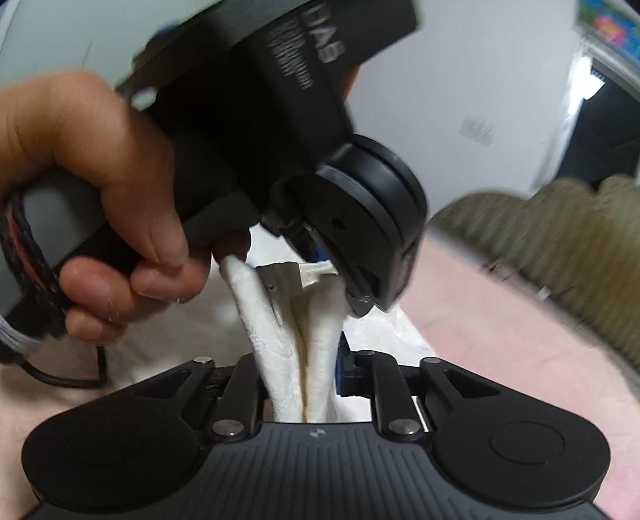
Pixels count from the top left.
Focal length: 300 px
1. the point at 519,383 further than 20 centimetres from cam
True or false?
true
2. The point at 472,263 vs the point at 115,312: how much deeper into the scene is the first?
approximately 125.2 centimetres
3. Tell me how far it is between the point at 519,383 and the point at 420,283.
approximately 22.7 centimetres
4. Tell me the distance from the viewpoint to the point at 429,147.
approximately 137.3 centimetres
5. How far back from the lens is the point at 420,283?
approximately 47.2 centimetres
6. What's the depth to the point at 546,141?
approximately 106.5 centimetres
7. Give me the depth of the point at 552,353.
approximately 42.8 centimetres
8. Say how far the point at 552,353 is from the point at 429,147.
approximately 120.4 centimetres
